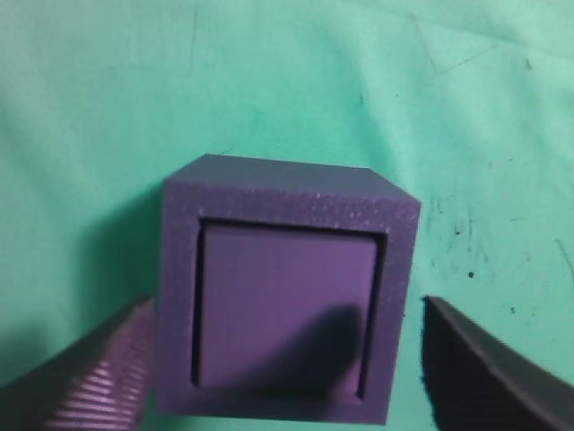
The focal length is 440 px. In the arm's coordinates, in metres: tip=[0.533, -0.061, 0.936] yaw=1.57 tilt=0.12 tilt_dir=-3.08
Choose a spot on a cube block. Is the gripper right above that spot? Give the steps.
Cube block: at (277, 269)
Going straight down, the gripper lands at: (283, 256)
Gap right in the image ≈ -0.002 m
Gap up in the image ≈ -0.005 m
Image right, in the arm's axes = (cos(yaw), sin(yaw)) = (cos(1.57), sin(1.57)) = (0.001, 1.000)
Image up, in the arm's axes = (-sin(yaw), cos(yaw)) = (-1.000, 0.001)
Move = gap right · image right + gap up · image up = -0.002 · (0.001, 1.000) + (-0.005) · (-1.000, 0.001) = (0.005, -0.002) m
Goal = tip + move = (0.533, -0.061) + (0.005, -0.002) = (0.538, -0.063) m
Length of the move = √(0.005² + (-0.002)²) = 0.005 m
Lined up (within 0.02 m)? 0.005 < 0.02, so yes
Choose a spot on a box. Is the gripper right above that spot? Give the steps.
Box: at (287, 305)
Going straight down, the gripper lands at: (283, 256)
Gap right in the image ≈ 0.001 m
Gap up in the image ≈ -0.017 m
Image right, in the arm's axes = (cos(yaw), sin(yaw)) = (cos(1.57), sin(1.57)) = (0.001, 1.000)
Image up, in the arm's axes = (-sin(yaw), cos(yaw)) = (-1.000, 0.001)
Move = gap right · image right + gap up · image up = 0.001 · (0.001, 1.000) + (-0.017) · (-1.000, 0.001) = (0.017, 0.001) m
Goal = tip + move = (0.533, -0.061) + (0.017, 0.001) = (0.550, -0.060) m
Length of the move = √(0.017² + 0.001²) = 0.017 m
Lined up (within 0.02 m)? 0.017 < 0.02, so yes
